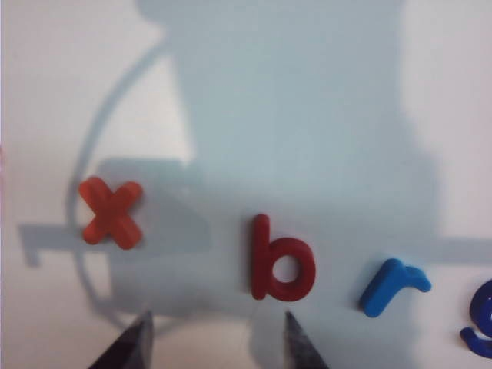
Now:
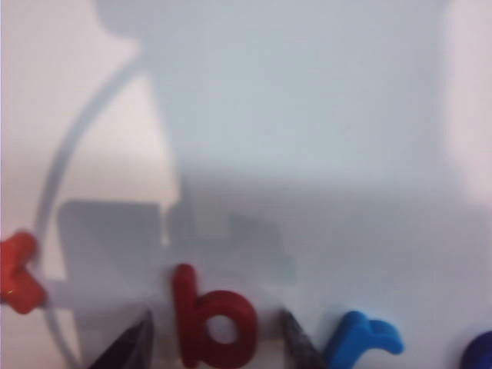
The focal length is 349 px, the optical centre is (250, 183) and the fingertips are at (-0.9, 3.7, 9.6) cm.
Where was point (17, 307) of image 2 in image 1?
[121, 243]
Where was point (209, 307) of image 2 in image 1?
[279, 249]
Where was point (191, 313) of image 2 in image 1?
[265, 253]
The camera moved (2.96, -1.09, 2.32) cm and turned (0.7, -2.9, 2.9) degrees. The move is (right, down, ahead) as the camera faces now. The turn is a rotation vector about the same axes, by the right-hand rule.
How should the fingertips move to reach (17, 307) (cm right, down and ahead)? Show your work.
Same point in image 1: (121, 243)
Lens distortion: small
With the camera's turn undone = (121, 243) rotated by (-0.7, 2.9, -2.9) degrees = (144, 252)
Disparity in x = 144 - 17 = 127 px
Pixels from centre = 144 - 250 = -106 px
Depth = (focal length * move right - pixels from centre * move ahead) / disparity = (349 * 2.96 - (-106) * 2.32) / 127 = (1033.04 - (-245.92)) / 127 = 1278.96 / 127 = 10.1 cm
Right of the camera = (x - centre x) * depth / focal length = (17 - 250) * 10.1 / 349 = -6.7 cm
Down from the camera = (y - centre y) * depth / focal length = (307 - 183) * 10.1 / 349 = 3.6 cm
Offset = (right, down, depth) - fingertips = (-6.7, 3.6, 10.1) - (-0.9, 3.7, 9.6) = (-5.8, -0.1, 0.5) cm
Would closing now pinch that exact spot? no
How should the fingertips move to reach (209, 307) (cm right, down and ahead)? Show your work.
Same point in image 1: (279, 249)
Lens distortion: small
With the camera's turn undone = (279, 249) rotated by (-0.7, 2.9, -2.9) degrees = (300, 252)
Disparity in x = 300 - 209 = 91 px
Pixels from centre = 300 - 250 = 50 px
Depth = (focal length * move right - pixels from centre * move ahead) / disparity = (349 * 2.96 - 50 * 2.32) / 91 = (1033.04 - 116) / 91 = 917.04 / 91 = 10.1 cm
Right of the camera = (x - centre x) * depth / focal length = (209 - 250) * 10.1 / 349 = -1.2 cm
Down from the camera = (y - centre y) * depth / focal length = (307 - 183) * 10.1 / 349 = 3.6 cm
Offset = (right, down, depth) - fingertips = (-1.2, 3.6, 10.1) - (-0.9, 3.7, 9.6) = (-0.3, -0.1, 0.5) cm
Would closing now pinch that exact spot? yes
